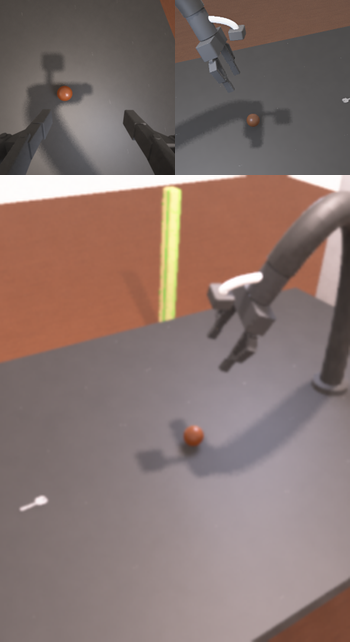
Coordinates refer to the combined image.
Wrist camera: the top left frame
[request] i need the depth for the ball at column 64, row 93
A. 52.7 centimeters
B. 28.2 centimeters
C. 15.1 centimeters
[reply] B
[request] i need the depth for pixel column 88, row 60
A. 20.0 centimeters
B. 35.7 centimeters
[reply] B
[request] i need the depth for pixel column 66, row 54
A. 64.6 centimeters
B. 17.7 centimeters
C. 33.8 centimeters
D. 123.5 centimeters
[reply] C
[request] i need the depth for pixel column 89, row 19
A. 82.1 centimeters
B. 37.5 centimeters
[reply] B
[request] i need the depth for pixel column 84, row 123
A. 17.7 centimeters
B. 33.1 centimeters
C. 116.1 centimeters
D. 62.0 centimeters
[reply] B
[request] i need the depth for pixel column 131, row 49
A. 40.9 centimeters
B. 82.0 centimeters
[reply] A
